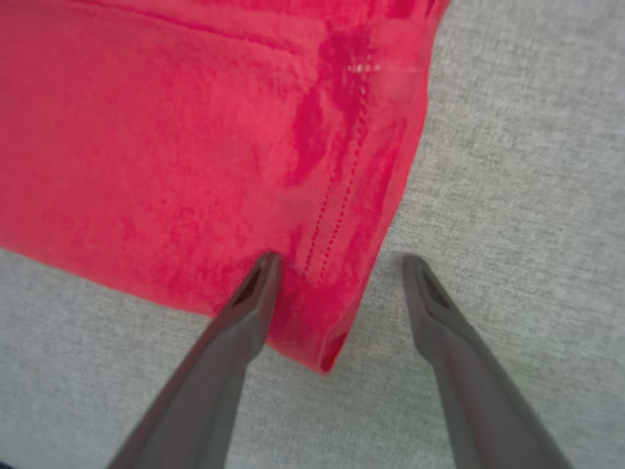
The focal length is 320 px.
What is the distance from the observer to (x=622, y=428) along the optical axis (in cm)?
9.1

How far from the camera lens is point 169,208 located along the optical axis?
0.102 meters

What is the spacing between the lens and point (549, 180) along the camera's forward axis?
8.3 cm

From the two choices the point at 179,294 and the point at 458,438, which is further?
the point at 179,294

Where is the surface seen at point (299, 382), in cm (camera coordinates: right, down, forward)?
(-0.4, 5.0, 10.9)

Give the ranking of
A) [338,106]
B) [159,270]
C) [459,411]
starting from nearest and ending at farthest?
[459,411], [338,106], [159,270]

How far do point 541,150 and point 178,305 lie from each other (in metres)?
0.120

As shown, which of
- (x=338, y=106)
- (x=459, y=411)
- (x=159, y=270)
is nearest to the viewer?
(x=459, y=411)

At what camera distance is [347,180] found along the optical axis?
89 millimetres

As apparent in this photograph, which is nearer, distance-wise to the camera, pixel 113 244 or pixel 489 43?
pixel 489 43

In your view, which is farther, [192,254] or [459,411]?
[192,254]

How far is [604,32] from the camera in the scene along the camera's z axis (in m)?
0.075

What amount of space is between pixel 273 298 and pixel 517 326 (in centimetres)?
7.2

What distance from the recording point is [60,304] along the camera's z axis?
4.76 inches

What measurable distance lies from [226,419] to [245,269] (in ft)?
0.145

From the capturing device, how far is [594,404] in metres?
0.091

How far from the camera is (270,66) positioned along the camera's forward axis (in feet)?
0.288

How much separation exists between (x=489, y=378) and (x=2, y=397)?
19.6 centimetres

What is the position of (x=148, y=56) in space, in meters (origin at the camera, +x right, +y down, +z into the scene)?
(-0.048, -0.052, 0.093)

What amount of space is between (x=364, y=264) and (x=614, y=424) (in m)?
0.094

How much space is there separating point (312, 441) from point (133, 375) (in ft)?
0.233

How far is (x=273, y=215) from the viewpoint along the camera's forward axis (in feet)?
0.316

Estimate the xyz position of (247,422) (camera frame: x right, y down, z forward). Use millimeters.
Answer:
(-24, 69, 117)
